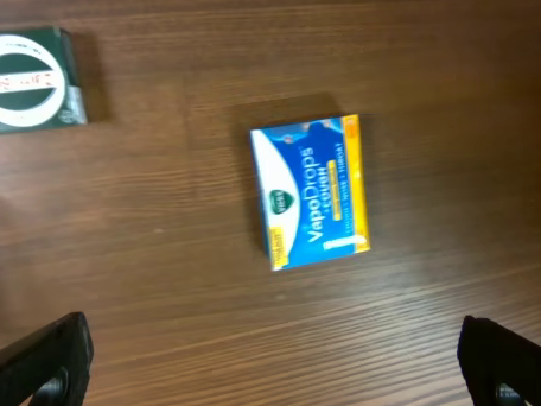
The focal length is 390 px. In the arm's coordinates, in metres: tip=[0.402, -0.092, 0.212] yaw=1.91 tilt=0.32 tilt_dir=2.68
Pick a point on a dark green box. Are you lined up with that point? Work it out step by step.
Dark green box: pixel (16, 63)
Going straight down, the gripper lands at: (221, 178)
Offset right in the image ≈ -0.130 m
Offset up in the image ≈ 0.084 m
Image right, in the arm's axes = (cos(yaw), sin(yaw)) = (cos(1.91), sin(1.91)) = (-0.333, 0.943)
Image up, in the arm's axes = (-sin(yaw), cos(yaw)) = (-0.943, -0.333)
Move = offset right · image right + offset up · image up = -0.130 · (-0.333, 0.943) + 0.084 · (-0.943, -0.333) = (-0.036, -0.151) m
Goal = tip + move = (0.402, -0.092) + (-0.036, -0.151) = (0.366, -0.243) m
Length of the move = √((-0.036)² + (-0.151)²) = 0.155 m
Lined up (within 0.02 m)? 0.155 ≥ 0.02, so no
